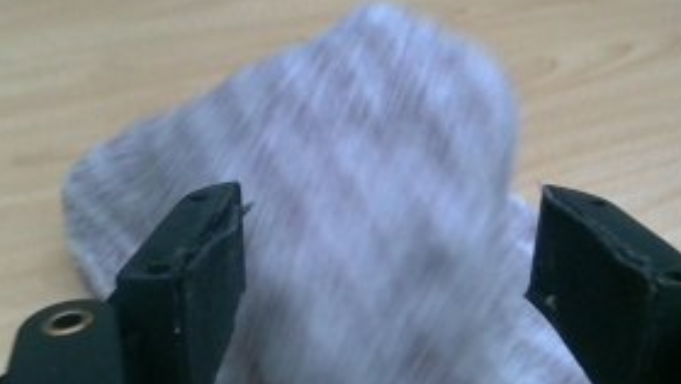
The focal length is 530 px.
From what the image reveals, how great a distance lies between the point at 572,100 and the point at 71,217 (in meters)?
0.220

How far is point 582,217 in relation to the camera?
0.081m

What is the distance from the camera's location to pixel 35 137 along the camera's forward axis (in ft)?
0.736

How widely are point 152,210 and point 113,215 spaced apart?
17mm

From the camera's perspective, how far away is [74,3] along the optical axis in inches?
12.08

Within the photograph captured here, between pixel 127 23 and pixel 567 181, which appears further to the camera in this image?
pixel 127 23

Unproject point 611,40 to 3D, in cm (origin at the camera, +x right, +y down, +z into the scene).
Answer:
(14.9, -8.3, 28.9)

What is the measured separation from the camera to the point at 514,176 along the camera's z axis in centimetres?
21.3

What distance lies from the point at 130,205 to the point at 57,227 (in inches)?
1.43

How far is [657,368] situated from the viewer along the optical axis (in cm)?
6.7

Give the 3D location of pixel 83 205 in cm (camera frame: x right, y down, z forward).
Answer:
(-8.9, 0.5, 18.3)

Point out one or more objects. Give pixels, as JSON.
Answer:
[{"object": "cloth", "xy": [358, 217]}]

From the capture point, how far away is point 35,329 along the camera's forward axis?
0.214ft

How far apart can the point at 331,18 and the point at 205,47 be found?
7.3cm

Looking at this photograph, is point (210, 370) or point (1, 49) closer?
point (210, 370)

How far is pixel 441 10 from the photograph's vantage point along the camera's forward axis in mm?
307

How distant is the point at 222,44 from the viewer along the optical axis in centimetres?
27.8

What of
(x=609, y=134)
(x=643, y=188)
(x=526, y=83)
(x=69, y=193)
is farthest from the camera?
(x=526, y=83)
